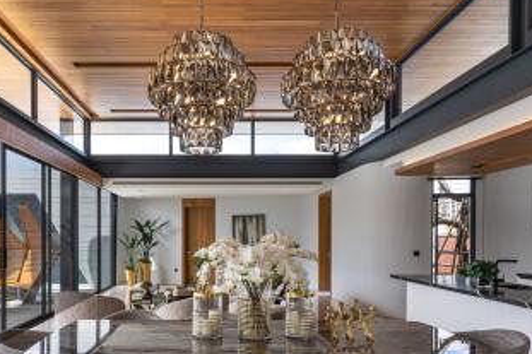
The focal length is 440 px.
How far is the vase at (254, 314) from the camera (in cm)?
275.6
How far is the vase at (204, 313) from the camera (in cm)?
276.0
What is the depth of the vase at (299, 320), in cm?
278.1
